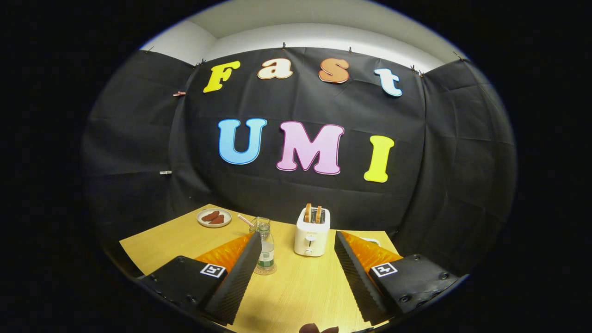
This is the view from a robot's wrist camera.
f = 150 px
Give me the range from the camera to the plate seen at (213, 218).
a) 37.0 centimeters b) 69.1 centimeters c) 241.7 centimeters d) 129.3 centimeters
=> b) 69.1 centimeters
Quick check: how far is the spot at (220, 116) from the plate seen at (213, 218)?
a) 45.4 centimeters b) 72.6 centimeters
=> b) 72.6 centimeters
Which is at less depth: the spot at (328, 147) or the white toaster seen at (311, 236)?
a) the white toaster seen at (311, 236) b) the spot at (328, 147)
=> a) the white toaster seen at (311, 236)
